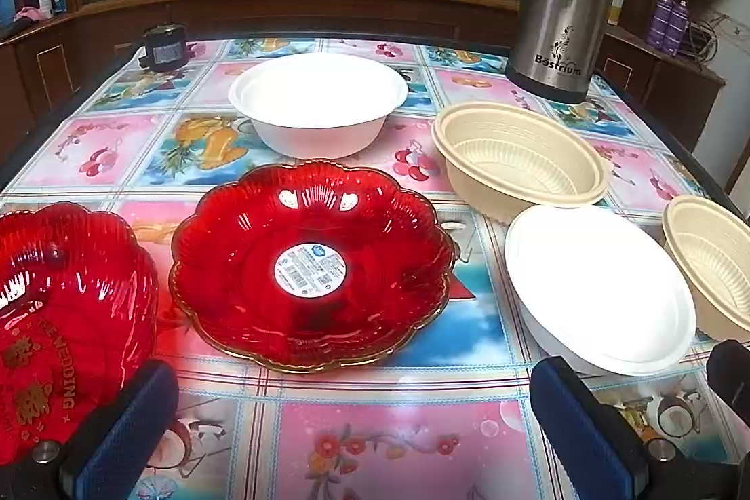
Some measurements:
- Splitting the image down the middle, would the right piece hold less or more of the white bowl at pixel (596, 288) than the left piece?
- More.
- If only the right half of the picture were kept, would the part of the white bowl at pixel (596, 288) be cropped out?
- No.
